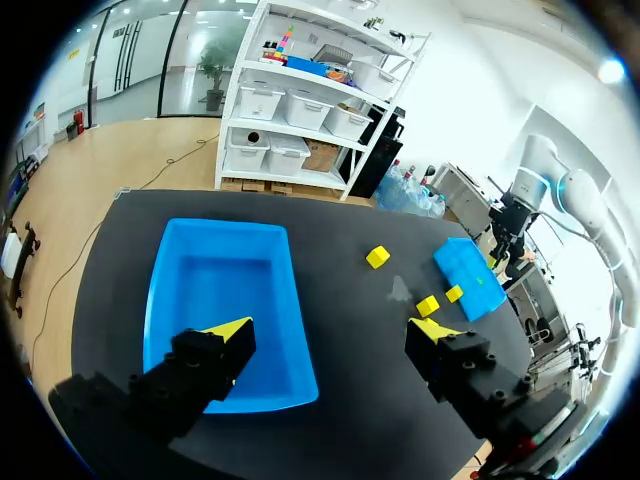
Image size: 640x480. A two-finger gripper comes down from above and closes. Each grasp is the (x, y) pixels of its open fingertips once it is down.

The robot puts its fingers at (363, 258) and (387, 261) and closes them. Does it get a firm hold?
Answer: Yes

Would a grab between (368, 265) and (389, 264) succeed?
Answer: Yes

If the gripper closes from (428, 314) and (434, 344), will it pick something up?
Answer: No

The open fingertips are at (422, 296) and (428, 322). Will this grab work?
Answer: Yes

